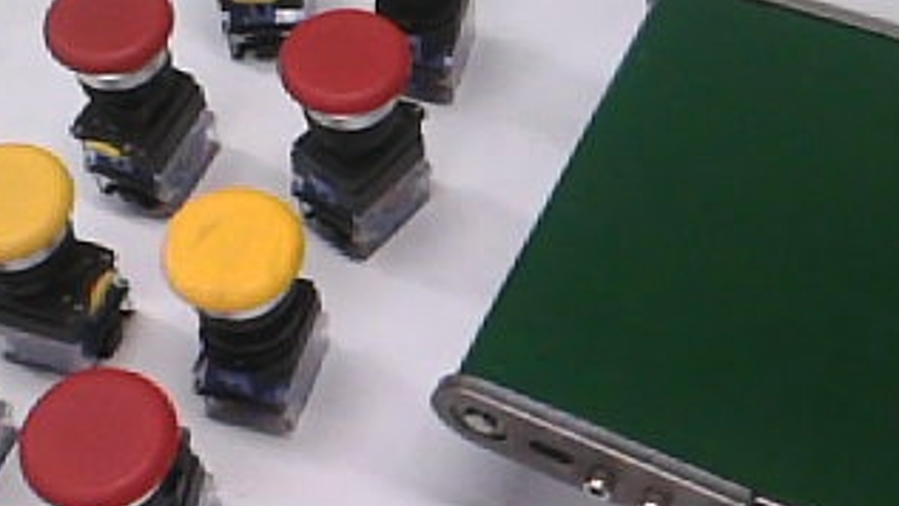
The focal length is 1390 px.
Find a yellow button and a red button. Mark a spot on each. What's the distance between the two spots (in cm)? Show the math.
Yellow button: at (1, 203), depth ≈ 37.3 cm
Red button: at (103, 439), depth ≈ 33.5 cm
Offset in the image plane ≈ 6.9 cm
Depth offset = 37.3 − 33.5 = 3.8 cm
Straight-line distance = √(offset in the image plane² + depth offset²) = √(6.9² + 3.8²) = 7.9 cm
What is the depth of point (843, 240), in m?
0.361
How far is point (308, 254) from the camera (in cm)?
44.9
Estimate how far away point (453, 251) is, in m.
0.446
